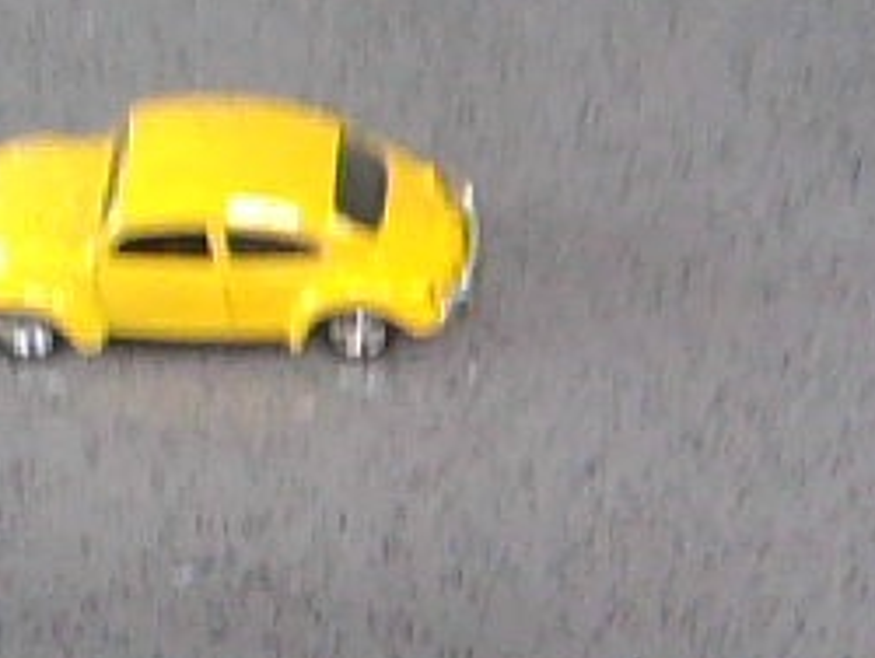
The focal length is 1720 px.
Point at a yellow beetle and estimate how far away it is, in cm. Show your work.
Location: (215, 215)
Edges: (206, 96), (206, 341)
Size in the image = 341 − 96 = 245 px
True size ≈ 4.8 cm
Distance from the camera = focal length × true size ÷ size in the image = 1720 × 4.8 ÷ 245 = 33.7 cm
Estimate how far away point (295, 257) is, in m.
0.336
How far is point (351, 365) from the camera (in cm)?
35.5
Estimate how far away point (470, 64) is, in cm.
40.2
